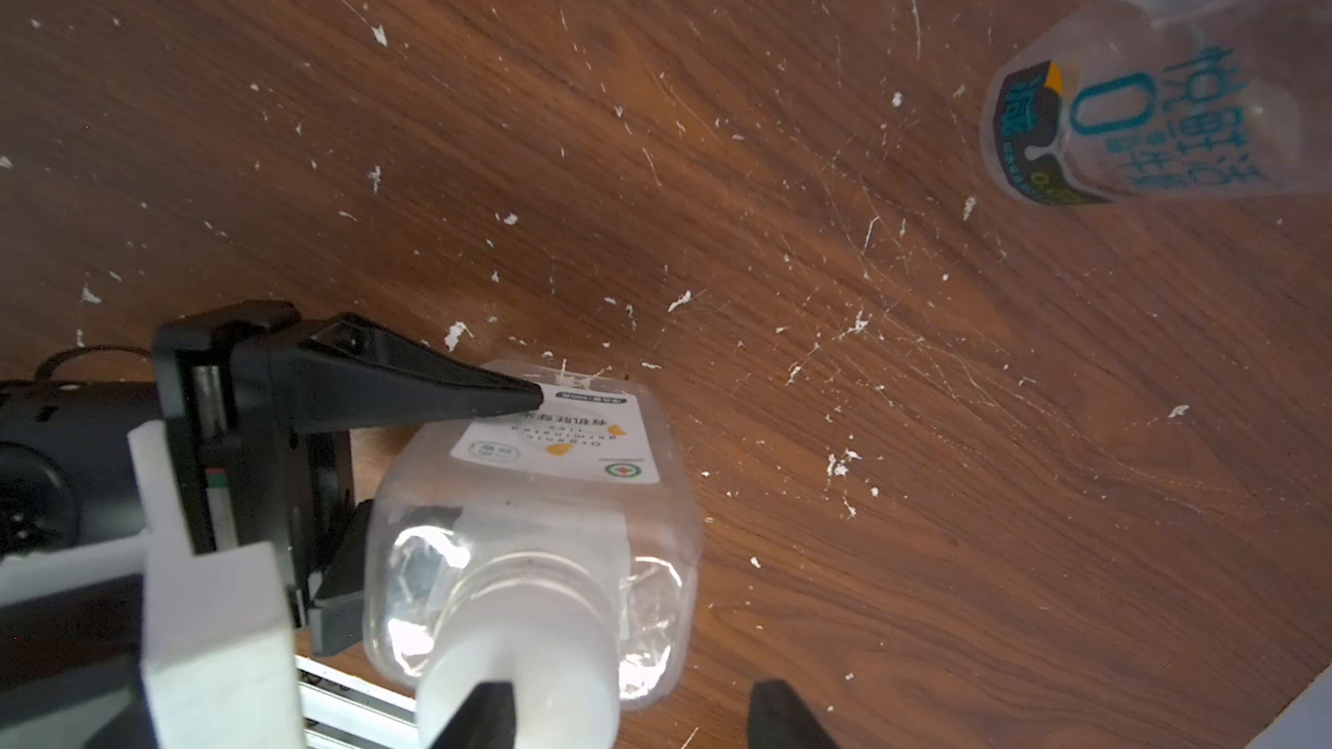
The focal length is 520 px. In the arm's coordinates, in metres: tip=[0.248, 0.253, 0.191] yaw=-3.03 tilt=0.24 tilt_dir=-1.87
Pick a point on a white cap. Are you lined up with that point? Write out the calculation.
White cap: pixel (525, 634)
Where the gripper would land: (609, 680)
Offset right in the picture: about -0.016 m
Offset up in the picture: about 0.009 m
Picture right, in the arm's axes = (cos(yaw), sin(yaw)) = (cos(-3.03), sin(-3.03)) = (-0.994, -0.111)
Picture up, in the arm's axes = (-sin(yaw), cos(yaw)) = (0.111, -0.994)
Move = offset right * picture right + offset up * picture up = -0.016 * (-0.994, -0.111) + 0.009 * (0.111, -0.994) = (0.017, -0.007) m
Target = tip + move = (0.248, 0.253) + (0.017, -0.007) = (0.265, 0.246) m
Length of the move = sqrt(0.017^2 + (-0.007)^2) = 0.018 m
Lined up (within 0.02 m)? 0.018 < 0.02, so yes
